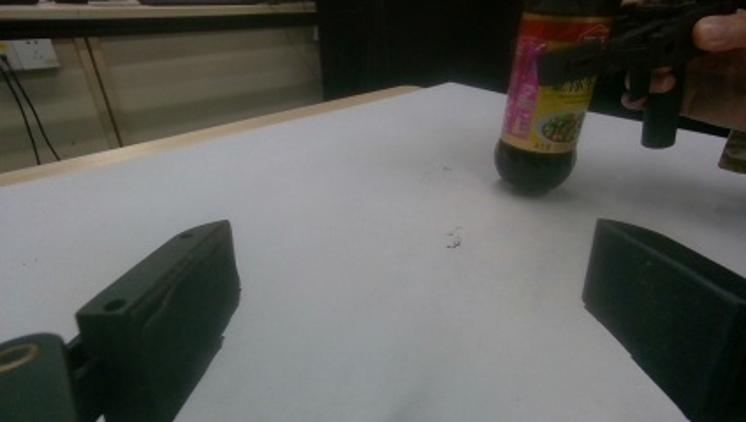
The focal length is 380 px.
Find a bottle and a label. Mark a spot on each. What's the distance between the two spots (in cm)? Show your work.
Bottle: pixel (560, 21), depth ≈ 25.3 cm
Label: pixel (544, 109), depth ≈ 28.1 cm
Gap across the image ≈ 5.2 cm
Depth gap = 28.1 − 25.3 = 2.8 cm
Total distance = √(gap across the image² + depth gap²) = √(5.2² + 2.8²) = 5.9 cm
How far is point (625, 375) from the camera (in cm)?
17.9
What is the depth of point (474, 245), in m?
0.27
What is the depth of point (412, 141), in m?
0.44
